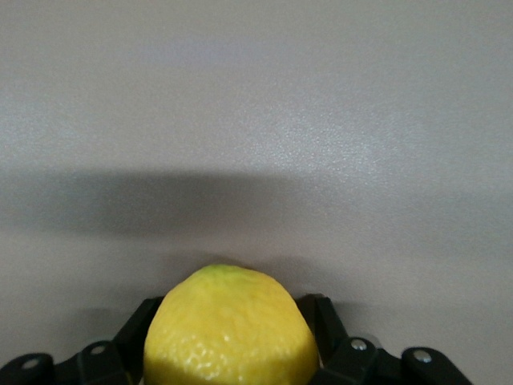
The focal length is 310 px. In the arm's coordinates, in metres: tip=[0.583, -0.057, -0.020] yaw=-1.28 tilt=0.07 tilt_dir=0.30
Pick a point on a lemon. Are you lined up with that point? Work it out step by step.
Lemon: pixel (228, 326)
Where the gripper would land: (238, 306)
Offset right in the picture: about 0.001 m
Offset up in the picture: about 0.016 m (measured in the arm's xy plane; from this camera angle, the point appears below the landing spot)
Picture right, in the arm's axes = (cos(yaw), sin(yaw)) = (cos(-1.28), sin(-1.28)) = (0.287, -0.958)
Picture up, in the arm's axes = (-sin(yaw), cos(yaw)) = (0.958, 0.287)
Move = offset right * picture right + offset up * picture up = 0.001 * (0.287, -0.958) + 0.016 * (0.958, 0.287) = (0.016, 0.004) m
New position = tip + move = (0.583, -0.057) + (0.016, 0.004) = (0.599, -0.053) m
Length of the move = sqrt(0.016^2 + 0.004^2) = 0.016 m
Lined up (within 0.02 m)? 0.016 < 0.02, so yes
